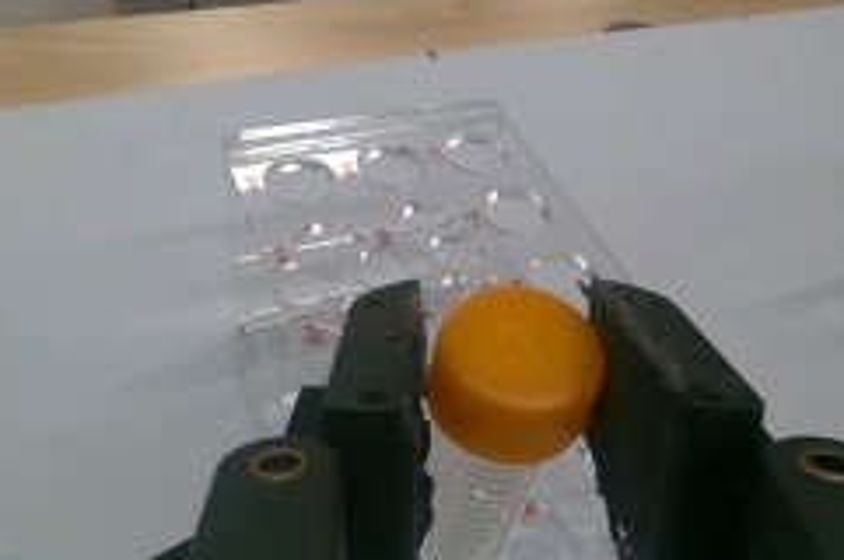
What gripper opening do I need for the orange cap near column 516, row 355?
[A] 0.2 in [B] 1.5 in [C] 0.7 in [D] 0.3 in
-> C
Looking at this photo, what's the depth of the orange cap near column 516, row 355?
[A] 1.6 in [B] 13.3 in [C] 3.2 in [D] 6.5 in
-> C
